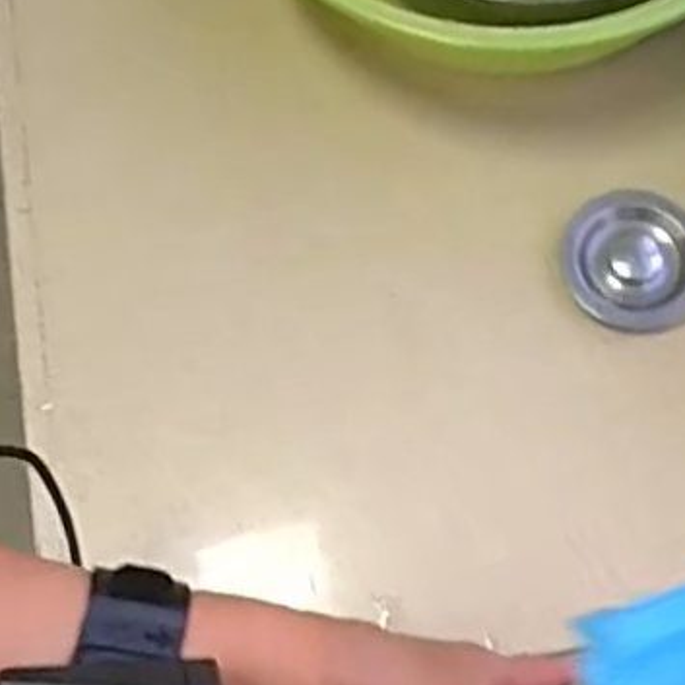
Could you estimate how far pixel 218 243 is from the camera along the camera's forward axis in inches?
26.13

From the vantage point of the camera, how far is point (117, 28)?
2.350 feet

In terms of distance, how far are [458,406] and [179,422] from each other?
0.510 ft

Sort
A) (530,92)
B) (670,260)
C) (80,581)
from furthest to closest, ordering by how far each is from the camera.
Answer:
1. (530,92)
2. (670,260)
3. (80,581)

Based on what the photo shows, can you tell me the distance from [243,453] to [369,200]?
0.17 meters

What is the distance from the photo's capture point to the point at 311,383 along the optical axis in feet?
2.04

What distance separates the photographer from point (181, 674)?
37.3 centimetres

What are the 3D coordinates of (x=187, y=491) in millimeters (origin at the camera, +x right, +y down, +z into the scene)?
(-82, 81, 609)

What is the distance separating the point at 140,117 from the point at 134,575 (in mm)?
357

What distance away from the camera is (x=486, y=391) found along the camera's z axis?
609 millimetres

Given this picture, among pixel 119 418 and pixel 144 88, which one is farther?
pixel 144 88

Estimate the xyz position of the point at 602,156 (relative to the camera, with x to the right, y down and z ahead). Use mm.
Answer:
(159, -114, 659)

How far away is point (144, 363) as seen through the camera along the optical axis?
64.0cm

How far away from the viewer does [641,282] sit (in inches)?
24.32

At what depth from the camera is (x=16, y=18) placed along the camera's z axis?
716mm

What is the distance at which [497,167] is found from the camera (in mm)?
660

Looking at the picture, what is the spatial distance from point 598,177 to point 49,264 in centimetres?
32.6

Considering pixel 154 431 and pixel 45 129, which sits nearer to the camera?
pixel 154 431

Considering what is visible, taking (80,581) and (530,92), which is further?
(530,92)

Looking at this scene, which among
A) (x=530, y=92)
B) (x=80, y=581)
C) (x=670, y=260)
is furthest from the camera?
(x=530, y=92)

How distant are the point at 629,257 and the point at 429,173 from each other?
13.0cm

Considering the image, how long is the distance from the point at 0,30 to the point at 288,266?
0.23 meters

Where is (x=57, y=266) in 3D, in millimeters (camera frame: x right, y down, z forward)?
(-161, -43, 660)
